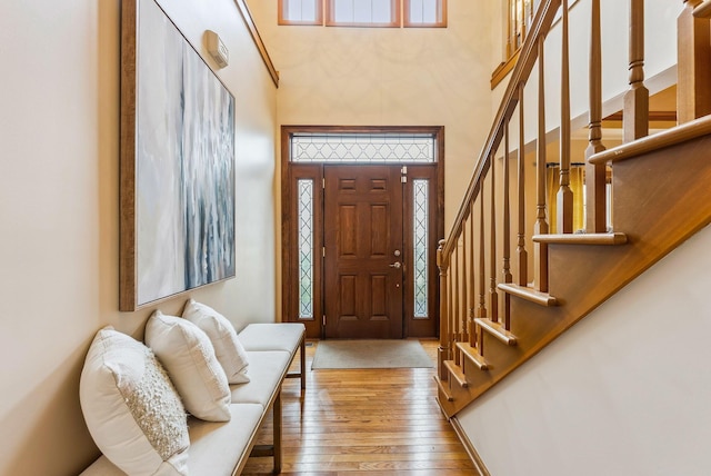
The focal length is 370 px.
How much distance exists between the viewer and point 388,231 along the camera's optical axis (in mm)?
4430

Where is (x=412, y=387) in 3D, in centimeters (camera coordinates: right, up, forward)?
(46, -121, 304)

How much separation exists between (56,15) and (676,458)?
6.57ft

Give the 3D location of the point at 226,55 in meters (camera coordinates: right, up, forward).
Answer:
(-0.82, 1.16, 2.38)

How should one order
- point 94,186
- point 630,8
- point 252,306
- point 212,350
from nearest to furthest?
point 630,8
point 94,186
point 212,350
point 252,306

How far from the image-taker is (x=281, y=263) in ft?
14.4

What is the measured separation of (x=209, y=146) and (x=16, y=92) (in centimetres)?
123

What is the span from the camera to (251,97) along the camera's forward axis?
327cm

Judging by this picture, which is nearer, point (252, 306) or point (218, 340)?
point (218, 340)

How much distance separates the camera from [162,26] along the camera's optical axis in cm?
163

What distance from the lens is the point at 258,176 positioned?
3.59m

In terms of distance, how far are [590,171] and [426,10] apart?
4.19 metres

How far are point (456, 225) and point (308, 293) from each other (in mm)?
2535

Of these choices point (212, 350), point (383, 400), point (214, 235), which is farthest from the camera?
point (383, 400)

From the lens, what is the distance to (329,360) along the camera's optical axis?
3.69 meters

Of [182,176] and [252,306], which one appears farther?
[252,306]

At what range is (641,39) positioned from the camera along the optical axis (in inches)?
37.9

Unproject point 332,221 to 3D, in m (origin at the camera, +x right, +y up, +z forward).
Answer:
(-0.27, 0.19, 4.43)

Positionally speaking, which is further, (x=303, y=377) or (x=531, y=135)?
(x=531, y=135)

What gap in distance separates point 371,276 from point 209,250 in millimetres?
2531

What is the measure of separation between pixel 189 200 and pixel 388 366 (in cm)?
242

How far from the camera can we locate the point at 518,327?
1.51 metres

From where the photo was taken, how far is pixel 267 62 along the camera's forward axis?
379cm
